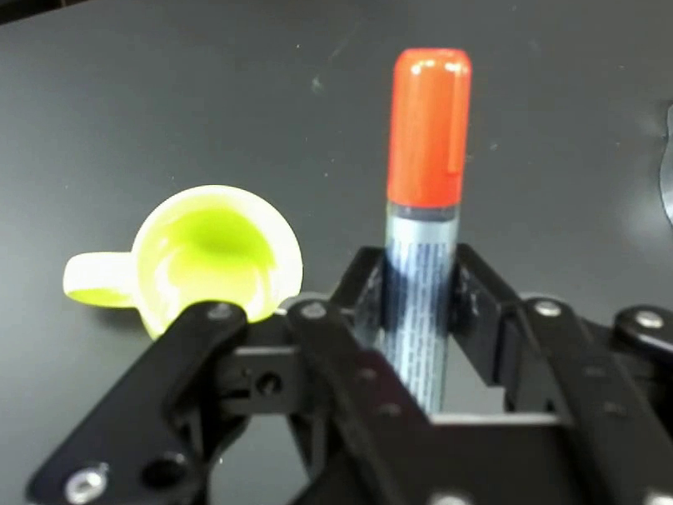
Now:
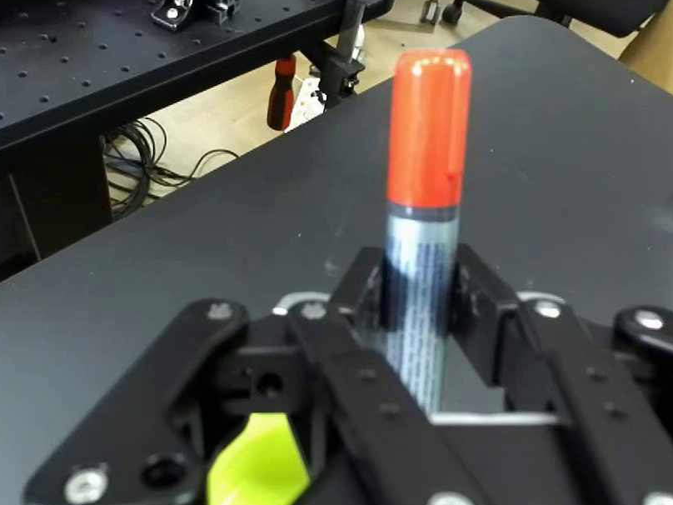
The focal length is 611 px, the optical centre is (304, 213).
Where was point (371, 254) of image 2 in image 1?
on the gripper
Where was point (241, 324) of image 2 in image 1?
on the gripper
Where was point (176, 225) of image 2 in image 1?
[189, 8]
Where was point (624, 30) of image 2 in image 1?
out of view
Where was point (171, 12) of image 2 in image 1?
out of view
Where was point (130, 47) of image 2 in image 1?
out of view
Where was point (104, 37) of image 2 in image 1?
out of view
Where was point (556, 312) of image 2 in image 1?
on the gripper
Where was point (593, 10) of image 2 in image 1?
out of view
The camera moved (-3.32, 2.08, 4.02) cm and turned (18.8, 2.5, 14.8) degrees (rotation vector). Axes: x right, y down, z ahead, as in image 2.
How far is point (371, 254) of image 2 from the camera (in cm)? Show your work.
Same point in image 1: it moves with the camera, so can't triangulate
Estimated depth: about 16.0 cm
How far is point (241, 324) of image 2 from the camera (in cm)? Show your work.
Same point in image 1: it moves with the camera, so can't triangulate
Estimated depth: about 11.9 cm
